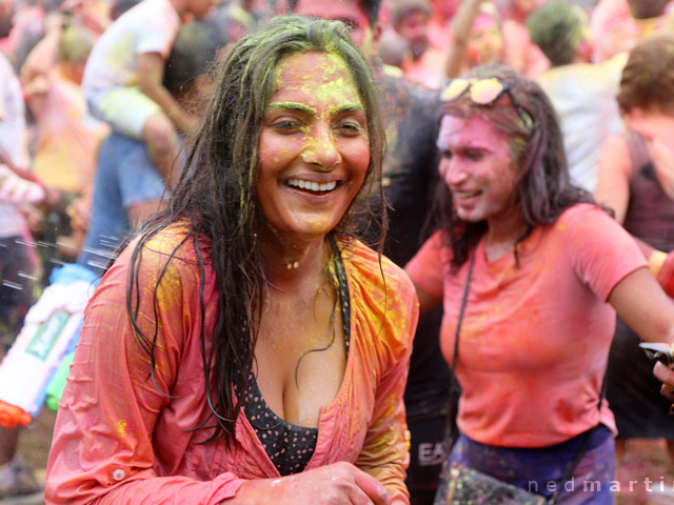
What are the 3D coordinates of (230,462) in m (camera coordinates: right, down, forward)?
(-0.22, 0.43, 1.73)

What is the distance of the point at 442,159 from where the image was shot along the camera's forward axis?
3.01 metres

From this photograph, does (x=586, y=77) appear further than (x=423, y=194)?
Yes

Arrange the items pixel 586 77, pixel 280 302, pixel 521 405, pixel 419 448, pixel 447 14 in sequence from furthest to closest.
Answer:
pixel 447 14 → pixel 586 77 → pixel 419 448 → pixel 521 405 → pixel 280 302

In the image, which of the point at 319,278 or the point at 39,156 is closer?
the point at 319,278

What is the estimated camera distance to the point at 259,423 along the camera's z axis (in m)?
1.75

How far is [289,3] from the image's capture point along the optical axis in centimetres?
294

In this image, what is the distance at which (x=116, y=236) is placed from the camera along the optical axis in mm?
3689

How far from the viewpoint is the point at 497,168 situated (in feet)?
9.36

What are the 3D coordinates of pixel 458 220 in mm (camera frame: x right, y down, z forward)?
(439, -116, 3029)

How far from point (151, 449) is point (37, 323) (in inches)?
55.7

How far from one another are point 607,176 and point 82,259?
236 cm

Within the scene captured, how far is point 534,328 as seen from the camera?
2.66 meters

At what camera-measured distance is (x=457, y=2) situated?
23.5ft

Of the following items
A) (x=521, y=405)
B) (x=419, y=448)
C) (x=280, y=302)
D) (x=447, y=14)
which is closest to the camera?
(x=280, y=302)

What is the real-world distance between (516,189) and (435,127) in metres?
0.59

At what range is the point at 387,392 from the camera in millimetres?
2069

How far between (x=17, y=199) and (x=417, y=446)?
6.79 ft

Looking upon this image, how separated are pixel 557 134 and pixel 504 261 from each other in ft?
1.68

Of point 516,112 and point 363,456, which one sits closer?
point 363,456

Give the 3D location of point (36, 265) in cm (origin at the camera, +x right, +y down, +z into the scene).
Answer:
(-144, 6, 406)

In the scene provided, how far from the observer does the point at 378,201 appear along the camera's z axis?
244cm

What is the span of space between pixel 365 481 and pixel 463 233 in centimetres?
146
